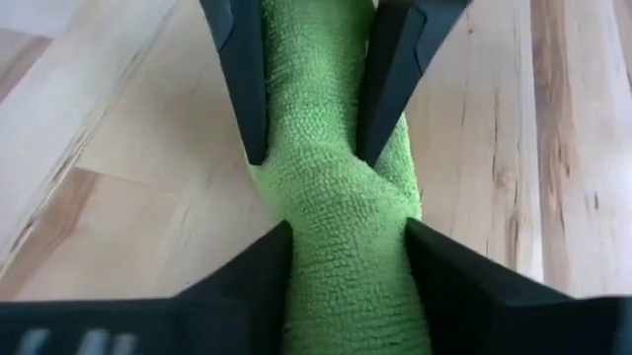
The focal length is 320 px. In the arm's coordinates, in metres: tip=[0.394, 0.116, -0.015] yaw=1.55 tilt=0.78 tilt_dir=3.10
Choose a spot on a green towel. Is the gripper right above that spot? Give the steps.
Green towel: pixel (346, 202)
Spot straight below the gripper: (346, 232)
Gap right in the image ≈ -0.002 m
Gap up in the image ≈ 0.005 m
Image right, in the arm's axes = (cos(yaw), sin(yaw)) = (cos(1.55), sin(1.55)) = (0.021, 1.000)
Image up, in the arm's axes = (-sin(yaw), cos(yaw)) = (-1.000, 0.021)
Move = gap right · image right + gap up · image up = -0.002 · (0.021, 1.000) + 0.005 · (-1.000, 0.021) = (-0.005, -0.002) m
New position = tip + move = (0.394, 0.116) + (-0.005, -0.002) = (0.389, 0.114) m
Distance to move = √((-0.005)² + (-0.002)²) = 0.005 m
Lined up (within 0.02 m)? 0.005 < 0.02, so yes
